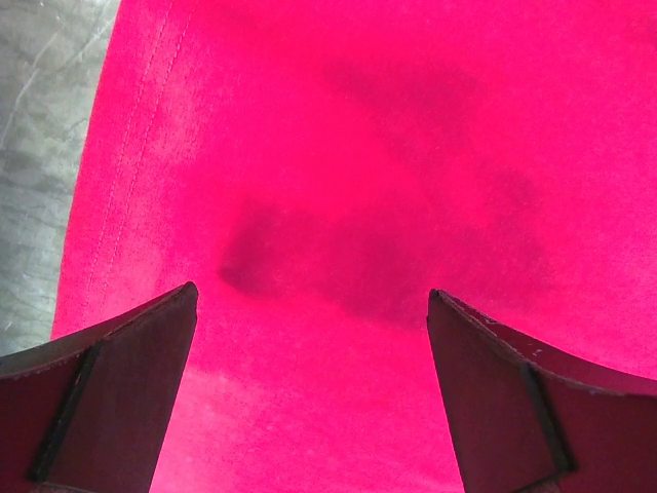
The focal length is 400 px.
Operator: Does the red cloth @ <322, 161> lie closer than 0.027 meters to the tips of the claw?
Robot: No.
